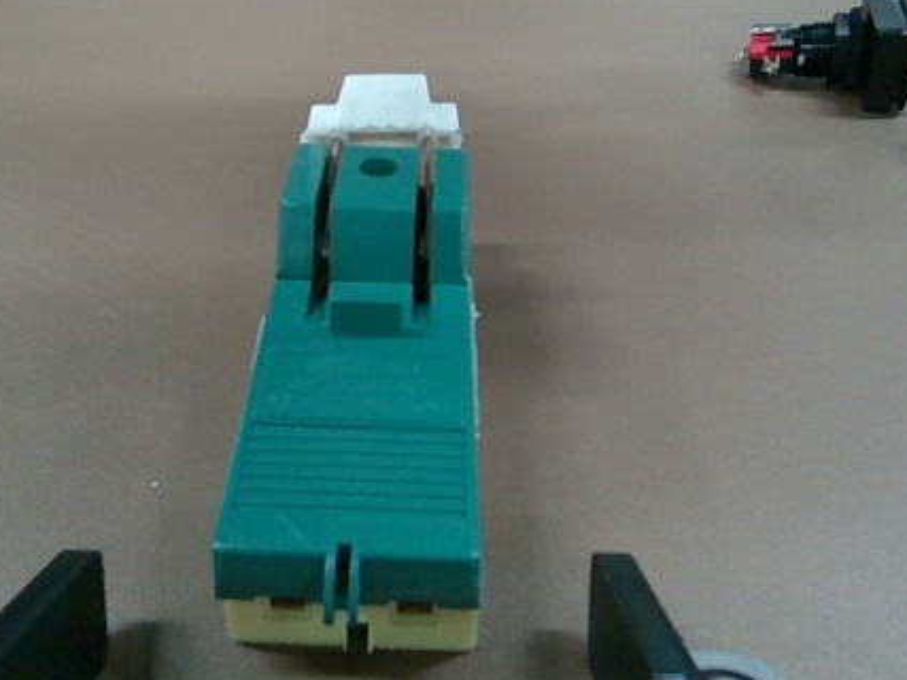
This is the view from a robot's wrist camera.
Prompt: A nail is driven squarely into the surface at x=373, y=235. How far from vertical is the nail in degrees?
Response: 68

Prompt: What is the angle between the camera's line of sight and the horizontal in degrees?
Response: 41

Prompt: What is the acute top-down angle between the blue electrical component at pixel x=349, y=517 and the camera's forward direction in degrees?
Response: 3

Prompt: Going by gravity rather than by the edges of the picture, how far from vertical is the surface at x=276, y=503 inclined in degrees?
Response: 88

